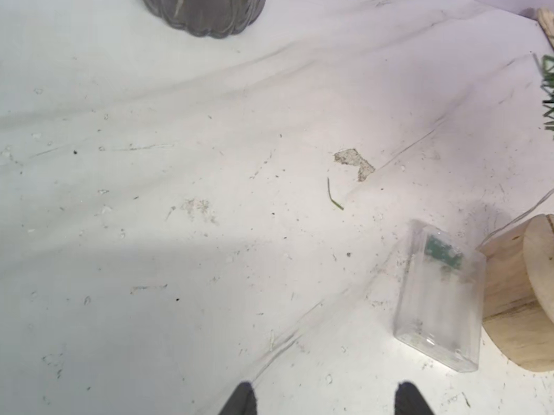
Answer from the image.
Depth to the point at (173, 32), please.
277 millimeters

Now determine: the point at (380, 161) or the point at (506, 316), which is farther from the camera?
the point at (380, 161)

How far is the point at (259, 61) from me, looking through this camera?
289 millimeters

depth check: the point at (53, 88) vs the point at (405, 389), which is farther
the point at (53, 88)

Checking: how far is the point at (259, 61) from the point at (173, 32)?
65 millimeters

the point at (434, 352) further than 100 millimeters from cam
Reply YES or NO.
YES

